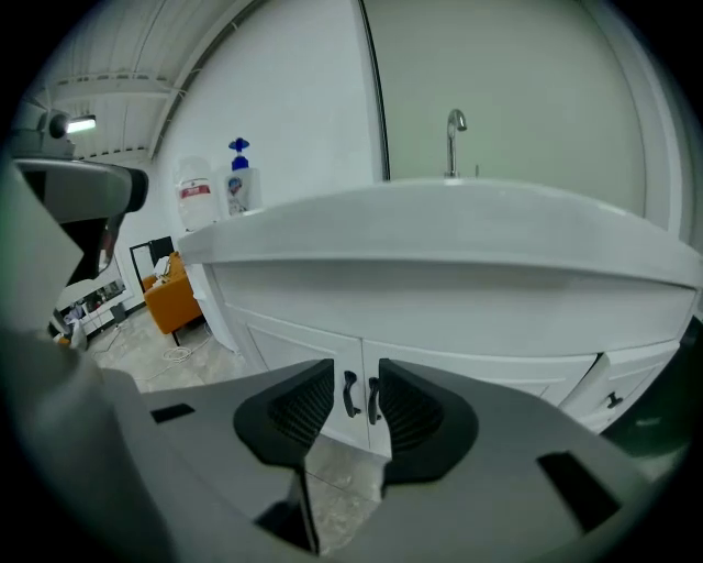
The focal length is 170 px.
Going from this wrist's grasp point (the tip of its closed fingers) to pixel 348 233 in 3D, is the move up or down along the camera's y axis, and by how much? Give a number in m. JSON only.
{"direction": "up", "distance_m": 0.084}

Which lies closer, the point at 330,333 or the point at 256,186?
the point at 330,333

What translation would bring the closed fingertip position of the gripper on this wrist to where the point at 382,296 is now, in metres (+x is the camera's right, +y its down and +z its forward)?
(0.032, -0.040, 0.033)

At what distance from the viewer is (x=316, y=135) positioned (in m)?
0.533

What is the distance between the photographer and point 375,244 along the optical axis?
10.2cm

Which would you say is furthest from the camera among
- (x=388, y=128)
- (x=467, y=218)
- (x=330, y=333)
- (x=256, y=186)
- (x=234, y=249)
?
(x=388, y=128)

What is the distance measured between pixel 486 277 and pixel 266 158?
38.52 inches

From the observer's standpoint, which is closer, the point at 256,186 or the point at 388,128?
the point at 256,186

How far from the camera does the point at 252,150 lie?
66.6 cm

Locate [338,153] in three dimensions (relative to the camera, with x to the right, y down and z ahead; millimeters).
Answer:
(-56, -483, 535)

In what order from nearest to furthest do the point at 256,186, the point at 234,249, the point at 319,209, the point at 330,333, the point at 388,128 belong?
the point at 319,209 < the point at 234,249 < the point at 330,333 < the point at 256,186 < the point at 388,128

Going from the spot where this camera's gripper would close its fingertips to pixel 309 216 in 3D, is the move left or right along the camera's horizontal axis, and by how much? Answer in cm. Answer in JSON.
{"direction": "left", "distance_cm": 2.4}

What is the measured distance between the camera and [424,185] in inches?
3.08

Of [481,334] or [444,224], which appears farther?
[481,334]

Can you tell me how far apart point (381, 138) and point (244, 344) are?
0.875 m

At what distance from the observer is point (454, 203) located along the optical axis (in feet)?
0.250

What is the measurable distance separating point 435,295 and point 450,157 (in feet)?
1.582

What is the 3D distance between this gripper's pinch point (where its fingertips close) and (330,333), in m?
0.087

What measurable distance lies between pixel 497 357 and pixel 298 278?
0.698 feet

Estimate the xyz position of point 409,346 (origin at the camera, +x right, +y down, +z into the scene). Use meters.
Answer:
(0.054, 0.064, 0.151)

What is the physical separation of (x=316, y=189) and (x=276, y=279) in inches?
23.04

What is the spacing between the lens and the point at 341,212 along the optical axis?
101mm

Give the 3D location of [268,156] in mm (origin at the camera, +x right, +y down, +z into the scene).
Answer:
(-416, -611, 648)

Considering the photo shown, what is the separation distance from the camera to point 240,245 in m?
0.147

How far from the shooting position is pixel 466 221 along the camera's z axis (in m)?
0.077

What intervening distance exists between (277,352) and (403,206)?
1.002 ft

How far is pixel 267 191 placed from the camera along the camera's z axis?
730 millimetres
